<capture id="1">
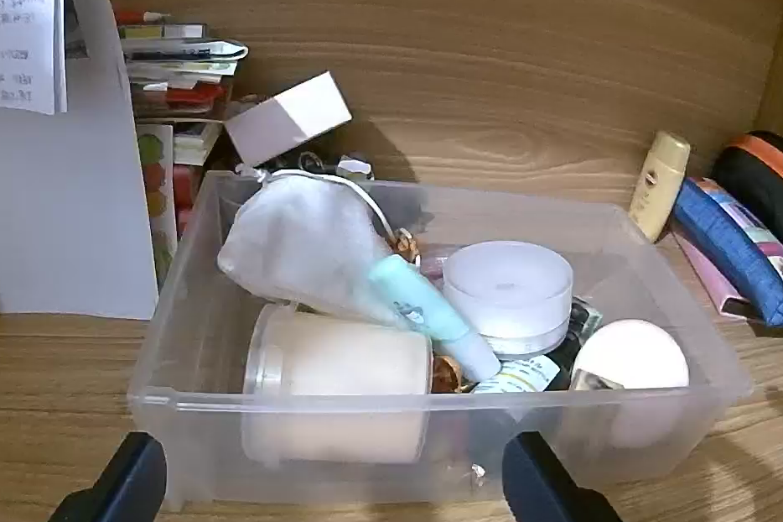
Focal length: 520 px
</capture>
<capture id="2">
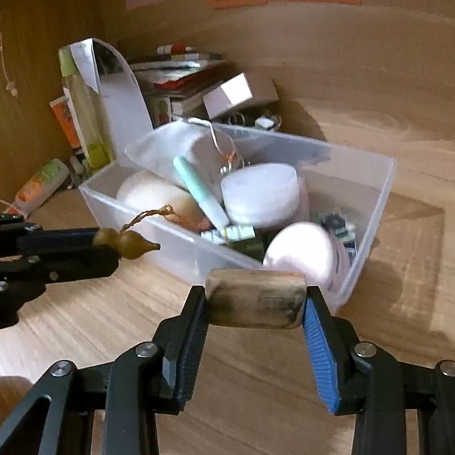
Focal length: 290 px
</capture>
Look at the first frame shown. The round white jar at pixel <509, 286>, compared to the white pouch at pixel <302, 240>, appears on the right side in the image.
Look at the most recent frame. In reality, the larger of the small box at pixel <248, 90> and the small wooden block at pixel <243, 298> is the small box.
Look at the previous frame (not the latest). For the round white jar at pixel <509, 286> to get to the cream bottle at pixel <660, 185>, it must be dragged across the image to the right.
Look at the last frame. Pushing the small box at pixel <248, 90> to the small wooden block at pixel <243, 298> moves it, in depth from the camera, closer
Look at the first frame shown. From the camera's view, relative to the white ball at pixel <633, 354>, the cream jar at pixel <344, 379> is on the left.
